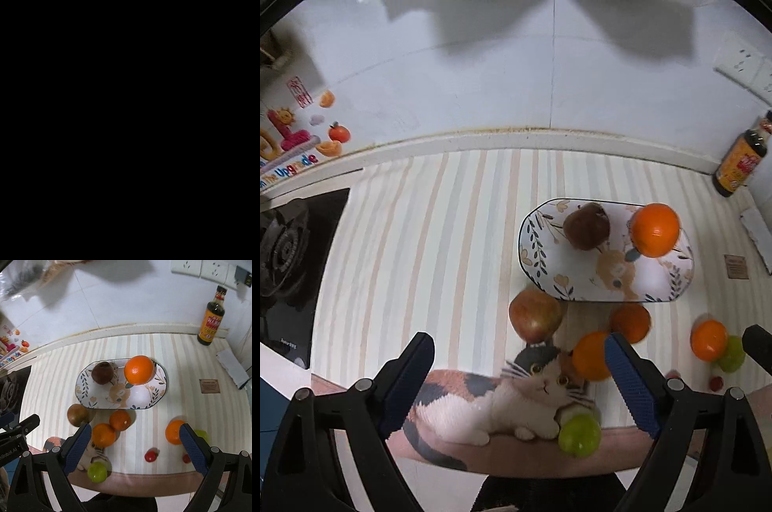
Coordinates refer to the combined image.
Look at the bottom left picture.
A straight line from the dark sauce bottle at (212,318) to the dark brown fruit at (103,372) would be 0.378 meters long.
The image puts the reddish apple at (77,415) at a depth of 0.295 meters.
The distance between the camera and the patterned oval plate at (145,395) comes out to 0.331 meters.
